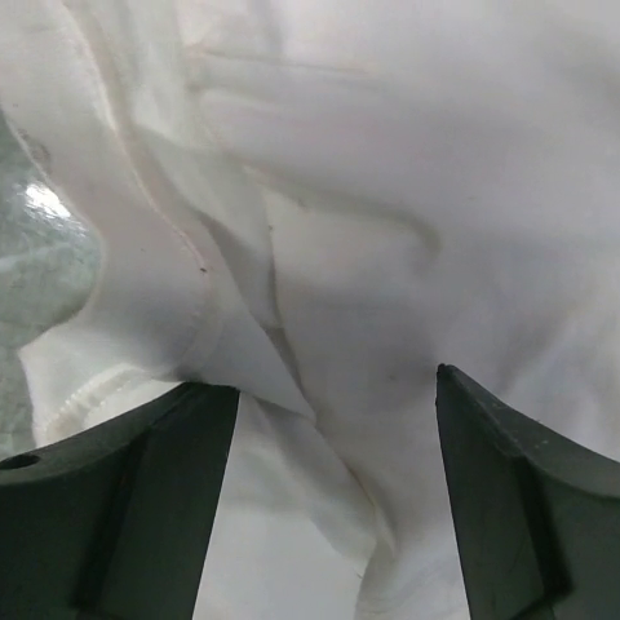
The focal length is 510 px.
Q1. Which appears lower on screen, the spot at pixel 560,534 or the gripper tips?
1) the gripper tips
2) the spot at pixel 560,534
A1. 2)

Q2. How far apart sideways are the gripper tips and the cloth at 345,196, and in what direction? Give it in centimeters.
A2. 0.3 cm to the right

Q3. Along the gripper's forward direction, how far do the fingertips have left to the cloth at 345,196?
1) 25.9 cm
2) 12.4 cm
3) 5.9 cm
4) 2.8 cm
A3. 4)

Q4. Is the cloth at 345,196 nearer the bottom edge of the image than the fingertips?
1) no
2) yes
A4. 1)

